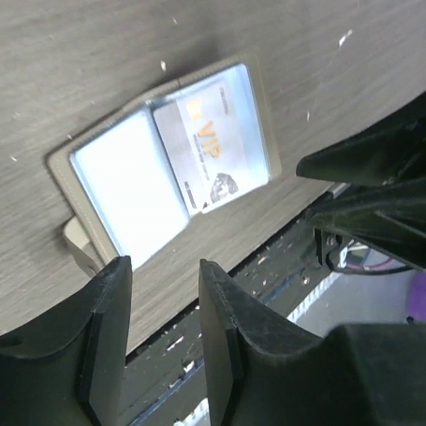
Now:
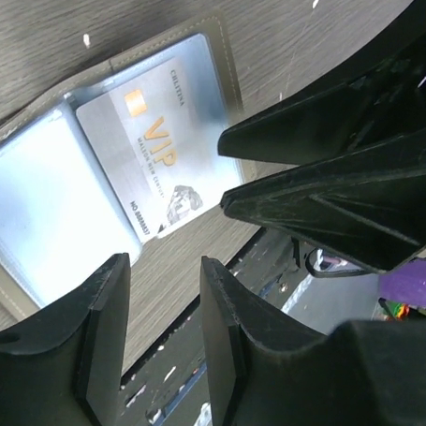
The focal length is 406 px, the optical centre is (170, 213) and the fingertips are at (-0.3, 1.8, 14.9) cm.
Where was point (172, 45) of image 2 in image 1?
[222, 71]
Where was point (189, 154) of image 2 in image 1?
[230, 150]
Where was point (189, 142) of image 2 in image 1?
[230, 141]
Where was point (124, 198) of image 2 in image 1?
[180, 178]
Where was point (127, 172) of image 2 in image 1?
[184, 159]
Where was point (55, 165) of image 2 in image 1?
[136, 148]
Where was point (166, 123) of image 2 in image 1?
[214, 125]
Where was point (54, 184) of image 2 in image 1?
[134, 162]
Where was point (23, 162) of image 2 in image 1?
[117, 144]
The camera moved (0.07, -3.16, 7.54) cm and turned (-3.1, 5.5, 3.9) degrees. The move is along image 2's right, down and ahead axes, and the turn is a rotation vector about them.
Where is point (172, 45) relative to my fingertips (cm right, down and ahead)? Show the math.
Match in image 1: (222, 71)
Lens distortion: small
Without the rotation = (222, 71) rotated by (3.1, -5.5, -3.9) degrees = (173, 45)
Shift in x = 173 - 172 = 1 px, too small to triangulate
Depth ≈ 17.9 cm
Right of the camera = (x - centre x) × depth / focal length = (172 - 170) × 17.9 / 406 = 0.1 cm
Down from the camera = (y - centre y) × depth / focal length = (45 - 213) × 17.9 / 406 = -7.4 cm
Offset = (right, down, depth) - fingertips = (0.1, -7.4, 17.9) - (-0.3, 1.8, 14.9) = (0.4, -9.2, 3.0) cm
Is that point where the fingertips would close? no
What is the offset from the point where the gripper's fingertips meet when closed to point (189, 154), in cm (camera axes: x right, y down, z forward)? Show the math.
Match in image 1: (230, 150)
Lens distortion: small
Without the rotation = (230, 150) rotated by (3.1, -5.5, -3.9) degrees = (186, 125)
Shift in y = 125 - 154 = -29 px
Pixels from centre = 125 - 213 = -88 px
Depth = (focal length × move down - pixels from centre × move ahead) / shift = (406 × (-3.16) - (-88) × 7.54) / (-29) = (-1282.96 - (-663.52)) / (-29) = -619.44 / (-29) = 21.4 cm
Right of the camera = (x - centre x) × depth / focal length = (189 - 170) × 21.4 / 406 = 1.0 cm
Down from the camera = (y - centre y) × depth / focal length = (154 - 213) × 21.4 / 406 = -3.1 cm
Offset = (right, down, depth) - fingertips = (1.0, -3.1, 21.4) - (-0.3, 1.8, 14.9) = (1.3, -4.9, 6.5) cm
Is that point where the fingertips would close? no
